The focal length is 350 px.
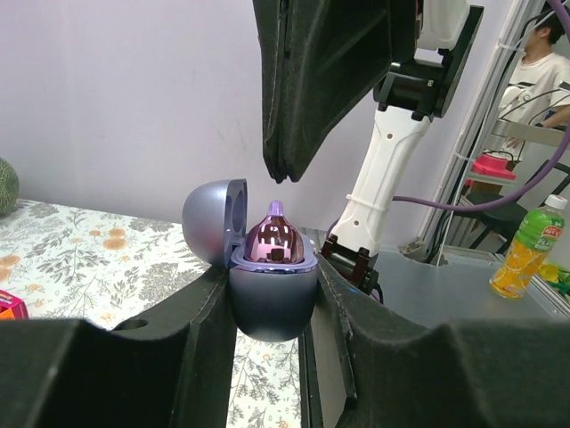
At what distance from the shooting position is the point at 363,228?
0.46 meters

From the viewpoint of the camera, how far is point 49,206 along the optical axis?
0.73 meters

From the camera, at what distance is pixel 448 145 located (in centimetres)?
72.4

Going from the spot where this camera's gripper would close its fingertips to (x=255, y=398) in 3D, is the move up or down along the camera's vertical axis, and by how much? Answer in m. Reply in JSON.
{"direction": "down", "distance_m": 0.200}

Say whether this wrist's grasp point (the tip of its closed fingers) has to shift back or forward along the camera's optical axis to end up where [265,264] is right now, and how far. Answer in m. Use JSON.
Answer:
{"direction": "back", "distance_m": 0.048}

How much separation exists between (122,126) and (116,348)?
75.8 cm

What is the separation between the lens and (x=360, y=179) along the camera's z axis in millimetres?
463

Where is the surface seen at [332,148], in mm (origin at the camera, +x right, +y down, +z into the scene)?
(115, -144, 733)

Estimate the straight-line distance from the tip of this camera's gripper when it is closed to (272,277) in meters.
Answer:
0.05

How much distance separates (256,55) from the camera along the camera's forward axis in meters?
0.65

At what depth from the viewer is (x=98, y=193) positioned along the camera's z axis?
776 mm

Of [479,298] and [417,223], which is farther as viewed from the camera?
[417,223]

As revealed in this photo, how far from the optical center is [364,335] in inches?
2.44

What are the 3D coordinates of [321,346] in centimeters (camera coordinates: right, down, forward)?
(1.4, 4.1, 11.0)

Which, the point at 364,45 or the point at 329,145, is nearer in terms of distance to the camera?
the point at 364,45

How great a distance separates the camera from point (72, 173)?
75.7 cm

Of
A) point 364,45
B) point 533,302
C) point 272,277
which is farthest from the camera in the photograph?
point 533,302

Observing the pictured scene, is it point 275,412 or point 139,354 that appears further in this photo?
point 275,412

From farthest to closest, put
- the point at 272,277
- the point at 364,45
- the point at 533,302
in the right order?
the point at 533,302 > the point at 364,45 > the point at 272,277

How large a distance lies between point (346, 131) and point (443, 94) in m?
0.32

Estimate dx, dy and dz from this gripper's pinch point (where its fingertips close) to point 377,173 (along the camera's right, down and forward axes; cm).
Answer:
(12.9, -7.4, 29.9)

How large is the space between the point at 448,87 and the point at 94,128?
655 millimetres

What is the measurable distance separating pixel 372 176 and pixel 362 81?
0.31 metres

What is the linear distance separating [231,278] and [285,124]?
0.06 m

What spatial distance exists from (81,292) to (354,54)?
0.54m

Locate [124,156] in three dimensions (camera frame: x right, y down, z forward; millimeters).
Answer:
(-327, -129, 739)

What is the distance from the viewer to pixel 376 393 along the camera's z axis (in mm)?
58
